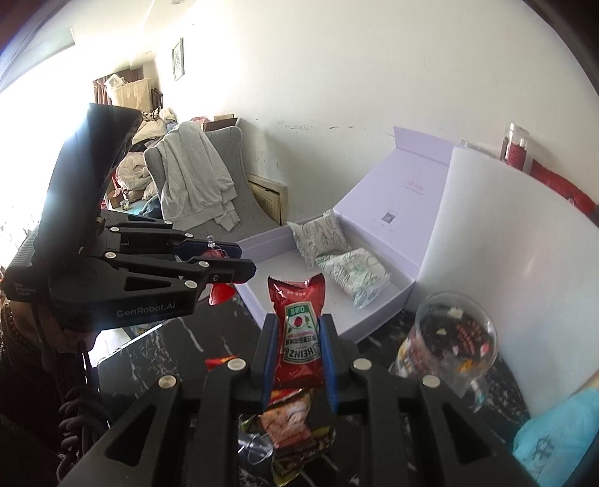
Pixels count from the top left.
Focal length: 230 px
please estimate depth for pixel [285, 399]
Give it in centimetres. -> 18.2 centimetres or so.
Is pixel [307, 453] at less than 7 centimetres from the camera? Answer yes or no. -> no
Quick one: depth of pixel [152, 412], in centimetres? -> That's 5.1 centimetres.
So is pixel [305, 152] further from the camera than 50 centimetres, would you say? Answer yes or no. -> yes
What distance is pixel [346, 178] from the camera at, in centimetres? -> Depth: 70.5 centimetres.
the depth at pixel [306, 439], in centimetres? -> 15.3 centimetres.
